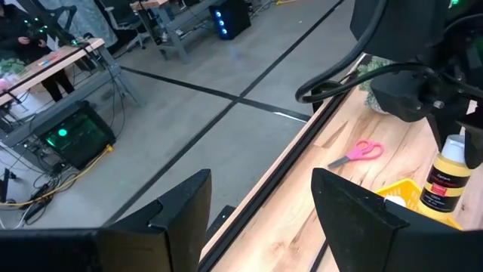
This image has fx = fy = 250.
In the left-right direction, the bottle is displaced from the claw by 21.0 centimeters right.
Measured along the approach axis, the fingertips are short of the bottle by 13.4 centimeters.
